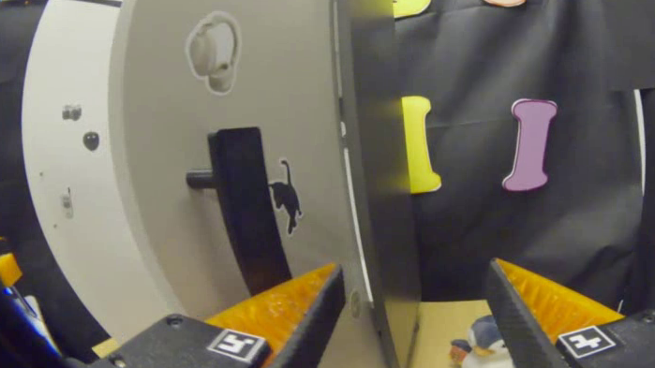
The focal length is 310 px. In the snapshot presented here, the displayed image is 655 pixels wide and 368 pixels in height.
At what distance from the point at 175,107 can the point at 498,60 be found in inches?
33.37

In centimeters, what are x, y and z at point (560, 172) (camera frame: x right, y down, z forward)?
(67.7, -2.0, 68.8)

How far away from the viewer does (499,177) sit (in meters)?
0.766

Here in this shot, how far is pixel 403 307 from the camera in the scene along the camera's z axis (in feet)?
1.551

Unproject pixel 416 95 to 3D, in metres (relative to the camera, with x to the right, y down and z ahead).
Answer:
(0.247, -0.288, 0.791)

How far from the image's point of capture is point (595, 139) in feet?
2.008

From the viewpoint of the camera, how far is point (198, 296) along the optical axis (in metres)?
0.144

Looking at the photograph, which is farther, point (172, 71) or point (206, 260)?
point (206, 260)

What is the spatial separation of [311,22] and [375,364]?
0.501 metres

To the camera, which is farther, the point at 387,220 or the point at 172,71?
the point at 387,220

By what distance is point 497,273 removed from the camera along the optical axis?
0.122m

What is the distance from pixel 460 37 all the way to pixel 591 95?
0.454 m

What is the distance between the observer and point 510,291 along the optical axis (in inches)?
4.10

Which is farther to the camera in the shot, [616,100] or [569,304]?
[616,100]

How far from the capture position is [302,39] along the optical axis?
0.244 metres

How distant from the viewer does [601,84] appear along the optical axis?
55.8cm

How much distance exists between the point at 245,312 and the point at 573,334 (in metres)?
0.120

